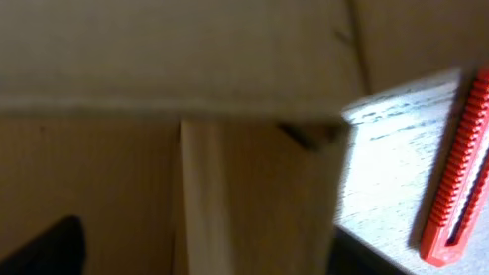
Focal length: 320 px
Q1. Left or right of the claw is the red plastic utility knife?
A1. right

